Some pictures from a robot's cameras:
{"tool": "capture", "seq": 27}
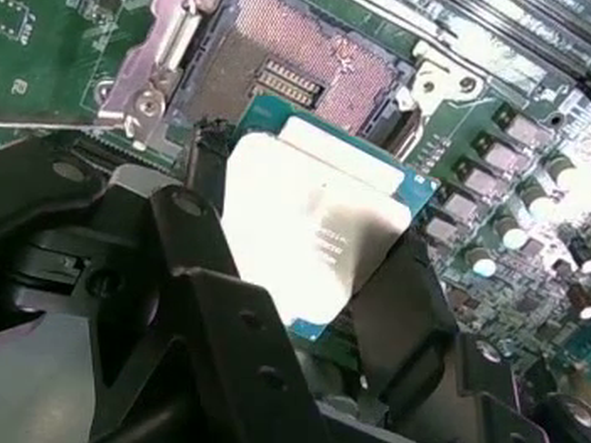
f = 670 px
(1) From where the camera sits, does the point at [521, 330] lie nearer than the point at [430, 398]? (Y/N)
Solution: N
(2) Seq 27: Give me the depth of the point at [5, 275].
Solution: 0.098m from the camera.
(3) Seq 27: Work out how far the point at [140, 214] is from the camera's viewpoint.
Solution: The camera is 0.113m from the point at [140, 214].
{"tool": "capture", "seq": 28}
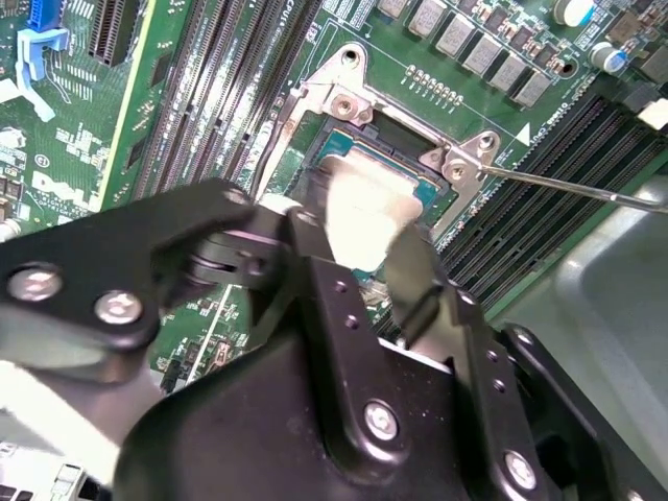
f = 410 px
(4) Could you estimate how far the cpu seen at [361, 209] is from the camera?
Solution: Looks like 0.150m.
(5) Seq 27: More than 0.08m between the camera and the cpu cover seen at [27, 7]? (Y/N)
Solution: Y
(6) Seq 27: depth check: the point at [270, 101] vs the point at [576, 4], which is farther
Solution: The more distant is the point at [576, 4].
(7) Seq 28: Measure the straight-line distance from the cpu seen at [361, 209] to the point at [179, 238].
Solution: Just about 0.076m.
